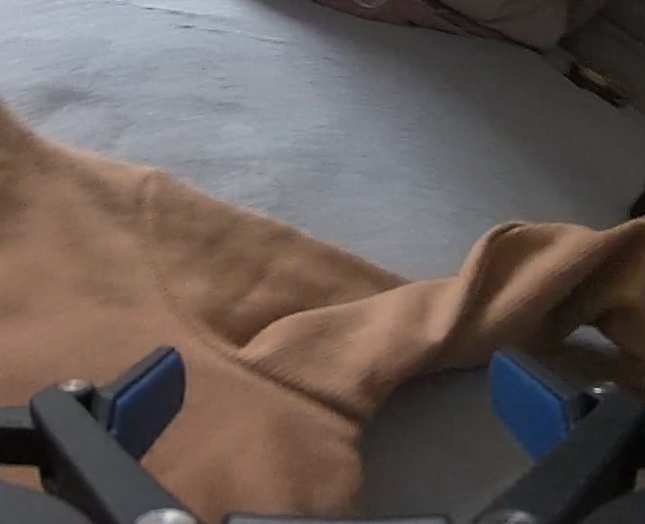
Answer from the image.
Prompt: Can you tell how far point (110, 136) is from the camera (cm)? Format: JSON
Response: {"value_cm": 27.0}

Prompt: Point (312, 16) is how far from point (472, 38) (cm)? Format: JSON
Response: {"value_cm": 21.2}

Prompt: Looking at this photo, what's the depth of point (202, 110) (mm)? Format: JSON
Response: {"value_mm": 313}

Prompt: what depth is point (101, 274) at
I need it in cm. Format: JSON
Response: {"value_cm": 20.4}

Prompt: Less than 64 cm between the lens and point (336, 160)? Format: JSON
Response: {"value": true}

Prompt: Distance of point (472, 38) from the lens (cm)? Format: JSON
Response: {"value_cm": 59.3}

